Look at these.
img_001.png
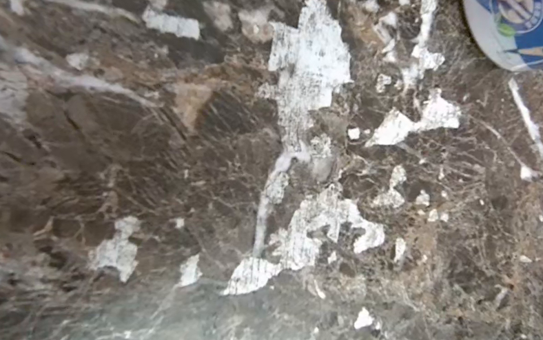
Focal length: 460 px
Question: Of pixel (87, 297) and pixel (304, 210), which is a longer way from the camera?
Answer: pixel (304, 210)

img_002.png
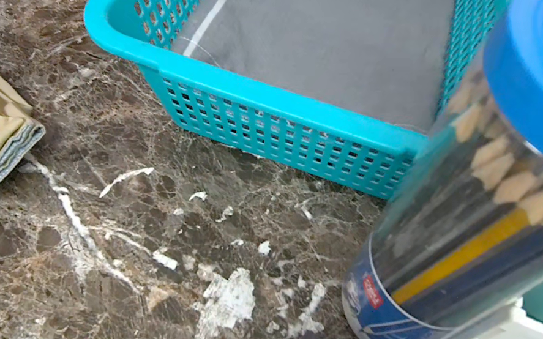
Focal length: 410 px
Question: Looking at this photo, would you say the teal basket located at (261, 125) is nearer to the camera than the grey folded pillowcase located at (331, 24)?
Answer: yes

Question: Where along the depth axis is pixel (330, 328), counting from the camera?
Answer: 10.5 inches

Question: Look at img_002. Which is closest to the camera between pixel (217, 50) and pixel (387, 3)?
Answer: pixel (217, 50)

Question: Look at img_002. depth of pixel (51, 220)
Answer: 11.3 inches

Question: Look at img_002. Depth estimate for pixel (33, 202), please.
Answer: 11.6 inches

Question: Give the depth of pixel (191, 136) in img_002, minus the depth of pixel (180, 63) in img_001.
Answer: 7.1 inches

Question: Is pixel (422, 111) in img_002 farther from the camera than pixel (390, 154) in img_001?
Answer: yes

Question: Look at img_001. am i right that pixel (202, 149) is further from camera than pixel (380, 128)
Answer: no

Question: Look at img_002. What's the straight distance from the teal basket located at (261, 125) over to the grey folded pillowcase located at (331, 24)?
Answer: 5.9 inches

